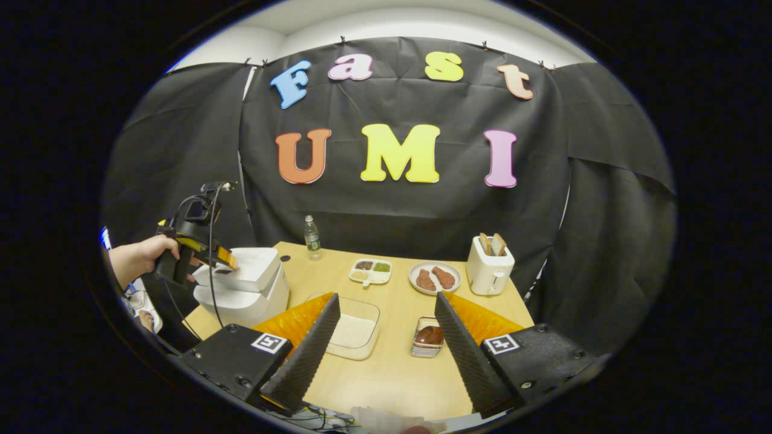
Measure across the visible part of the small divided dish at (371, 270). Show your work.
Real size ~ 16.2 cm
Edges: (350, 270), (390, 275)
Apparent size = sqrt((390 - 350)**2 + (275 - 270)**2) = 40 px
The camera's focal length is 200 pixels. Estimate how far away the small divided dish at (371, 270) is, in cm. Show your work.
Distance from the camera = focal length * real size / apparent size = 200 * 16.2 / 40 = 81.0 cm
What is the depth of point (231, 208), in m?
0.804
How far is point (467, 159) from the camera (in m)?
0.808
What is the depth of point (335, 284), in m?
0.669
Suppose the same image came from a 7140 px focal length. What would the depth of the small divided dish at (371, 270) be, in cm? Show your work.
Distance from the camera = focal length * real size / apparent size = 7140 * 16.2 / 40 = 2891.7 cm
